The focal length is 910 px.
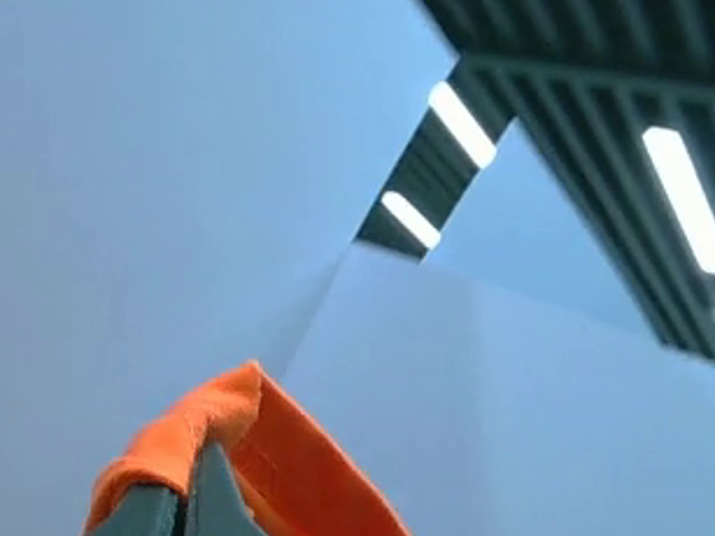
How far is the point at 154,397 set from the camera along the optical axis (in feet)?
3.29

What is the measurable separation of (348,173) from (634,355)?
411 millimetres

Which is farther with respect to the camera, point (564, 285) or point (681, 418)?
point (564, 285)

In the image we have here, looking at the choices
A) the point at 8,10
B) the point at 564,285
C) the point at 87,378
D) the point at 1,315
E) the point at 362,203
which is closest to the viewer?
the point at 8,10

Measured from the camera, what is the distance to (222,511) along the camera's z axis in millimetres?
108

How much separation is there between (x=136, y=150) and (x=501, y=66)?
7.163 feet

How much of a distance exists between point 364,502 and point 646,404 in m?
0.86

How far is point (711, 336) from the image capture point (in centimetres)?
415.6

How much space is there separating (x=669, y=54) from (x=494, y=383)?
6.065 feet

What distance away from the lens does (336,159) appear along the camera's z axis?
3.802ft

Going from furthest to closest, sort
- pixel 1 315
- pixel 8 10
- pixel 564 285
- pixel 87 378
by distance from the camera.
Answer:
pixel 564 285 → pixel 87 378 → pixel 1 315 → pixel 8 10

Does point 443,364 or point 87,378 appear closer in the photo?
point 87,378

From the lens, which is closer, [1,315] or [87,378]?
[1,315]

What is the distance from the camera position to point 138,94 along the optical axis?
2.921 feet

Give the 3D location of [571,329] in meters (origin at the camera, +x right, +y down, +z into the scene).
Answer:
(0.236, 0.072, 1.061)

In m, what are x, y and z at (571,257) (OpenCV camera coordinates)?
(0.342, -0.013, 1.548)

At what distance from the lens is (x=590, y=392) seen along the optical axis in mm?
1021

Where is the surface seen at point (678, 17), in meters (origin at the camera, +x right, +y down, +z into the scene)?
(0.803, -0.627, 2.507)

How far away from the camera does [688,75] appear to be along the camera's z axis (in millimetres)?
2677

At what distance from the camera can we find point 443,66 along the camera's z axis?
1280 mm

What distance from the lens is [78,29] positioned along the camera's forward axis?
0.82m

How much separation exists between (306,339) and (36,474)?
1.387ft

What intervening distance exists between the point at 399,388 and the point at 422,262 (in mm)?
167
